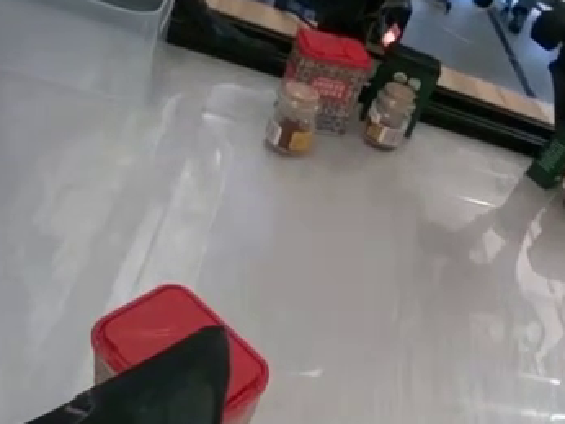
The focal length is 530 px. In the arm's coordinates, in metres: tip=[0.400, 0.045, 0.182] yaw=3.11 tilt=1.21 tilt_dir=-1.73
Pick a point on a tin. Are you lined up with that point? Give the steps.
Tin: pixel (159, 322)
Spot straight below the gripper: below the picture
Error right in the picture ≈ -0.064 m
Error up in the picture ≈ 0.077 m
Picture right, in the arm's axes = (cos(yaw), sin(yaw)) = (cos(3.11), sin(3.11)) = (-1.000, 0.032)
Picture up, in the arm's axes = (-sin(yaw), cos(yaw)) = (-0.032, -1.000)
Move = error right · picture right + error up · picture up = -0.064 · (-1.000, 0.032) + 0.077 · (-0.032, -1.000) = (0.062, -0.079) m
Target = tip + move = (0.400, 0.045) + (0.062, -0.079) = (0.462, -0.034) m
Distance to move = √(0.062² + (-0.079)²) = 0.100 m
Lined up (within 0.02 m)? 0.100 ≥ 0.02, so no
